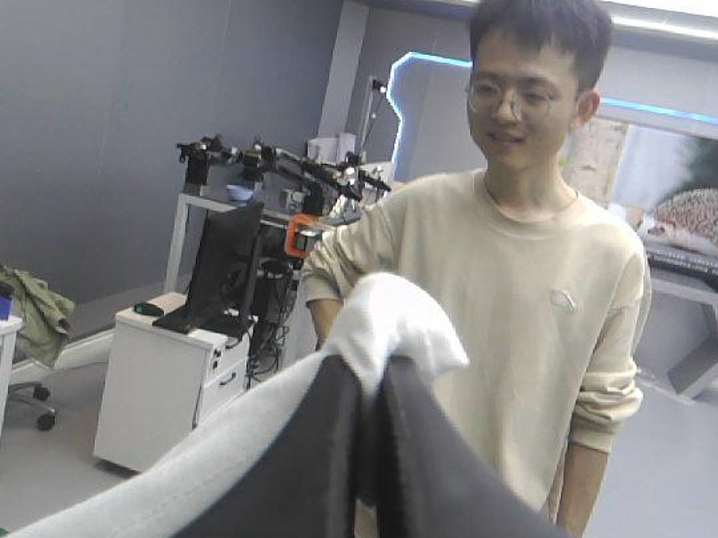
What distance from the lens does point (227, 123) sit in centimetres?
456.8

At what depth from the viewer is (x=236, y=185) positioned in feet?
10.835

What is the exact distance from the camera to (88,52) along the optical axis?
10.230 ft

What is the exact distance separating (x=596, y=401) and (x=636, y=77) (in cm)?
515.9

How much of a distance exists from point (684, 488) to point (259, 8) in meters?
3.939

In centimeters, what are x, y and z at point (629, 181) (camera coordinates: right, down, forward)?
(226.8, -73.4, 550.9)

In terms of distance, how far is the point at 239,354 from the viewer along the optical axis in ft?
8.670

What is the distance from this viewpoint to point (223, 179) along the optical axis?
11.449 feet

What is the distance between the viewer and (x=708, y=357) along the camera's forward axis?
4.900 m

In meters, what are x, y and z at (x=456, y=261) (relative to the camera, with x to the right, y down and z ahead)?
(0.157, -0.012, 1.065)

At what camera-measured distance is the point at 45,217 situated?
3203 mm

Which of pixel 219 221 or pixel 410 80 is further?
pixel 410 80

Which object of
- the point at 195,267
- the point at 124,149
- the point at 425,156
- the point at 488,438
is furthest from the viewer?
the point at 425,156

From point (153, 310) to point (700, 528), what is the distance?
261.6 cm

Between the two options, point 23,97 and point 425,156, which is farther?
point 425,156

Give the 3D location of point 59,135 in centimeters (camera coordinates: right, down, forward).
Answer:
(-142.2, -63.7, 311.8)

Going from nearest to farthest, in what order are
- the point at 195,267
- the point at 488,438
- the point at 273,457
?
the point at 273,457 → the point at 488,438 → the point at 195,267

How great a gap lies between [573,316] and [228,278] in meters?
1.737

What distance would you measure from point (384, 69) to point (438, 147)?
89.0cm

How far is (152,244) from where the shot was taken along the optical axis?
159.56 inches

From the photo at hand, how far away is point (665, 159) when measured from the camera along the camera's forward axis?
17.704 ft

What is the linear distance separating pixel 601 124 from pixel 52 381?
15.126ft

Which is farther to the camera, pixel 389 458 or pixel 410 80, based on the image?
pixel 410 80
